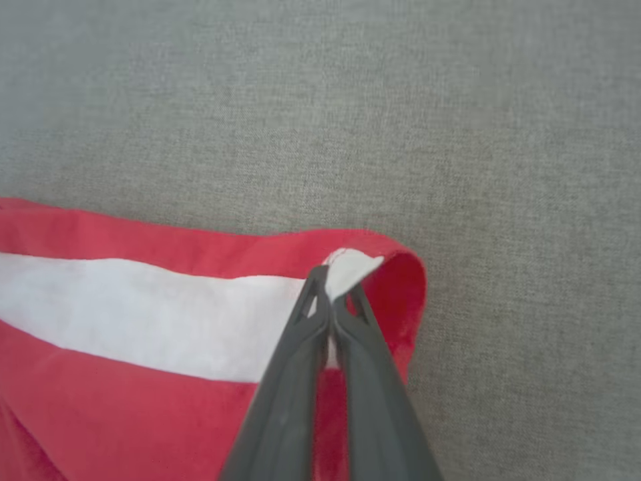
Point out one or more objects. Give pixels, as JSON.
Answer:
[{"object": "red hem", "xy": [406, 286]}]

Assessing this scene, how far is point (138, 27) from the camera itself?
0.22 m

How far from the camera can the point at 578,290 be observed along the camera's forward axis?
115 mm

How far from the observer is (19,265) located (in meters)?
0.17

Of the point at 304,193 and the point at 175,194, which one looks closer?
the point at 304,193

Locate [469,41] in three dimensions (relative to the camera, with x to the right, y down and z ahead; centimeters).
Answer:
(6.8, -9.1, 14.9)

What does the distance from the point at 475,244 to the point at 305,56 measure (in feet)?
0.41

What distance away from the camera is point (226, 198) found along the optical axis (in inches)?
6.57

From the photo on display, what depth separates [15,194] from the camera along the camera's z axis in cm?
21.6

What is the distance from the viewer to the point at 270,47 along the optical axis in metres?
0.18

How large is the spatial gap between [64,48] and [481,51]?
10.48 inches

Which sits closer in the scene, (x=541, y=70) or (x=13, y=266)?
(x=541, y=70)

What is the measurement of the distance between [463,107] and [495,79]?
1.9 centimetres

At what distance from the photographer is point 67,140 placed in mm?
210

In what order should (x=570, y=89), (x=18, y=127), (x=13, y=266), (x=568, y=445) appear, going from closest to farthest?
1. (x=568, y=445)
2. (x=570, y=89)
3. (x=13, y=266)
4. (x=18, y=127)

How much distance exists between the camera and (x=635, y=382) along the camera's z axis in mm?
104

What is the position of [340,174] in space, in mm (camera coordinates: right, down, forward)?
(9, -30, 152)

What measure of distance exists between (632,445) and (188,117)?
0.809 ft
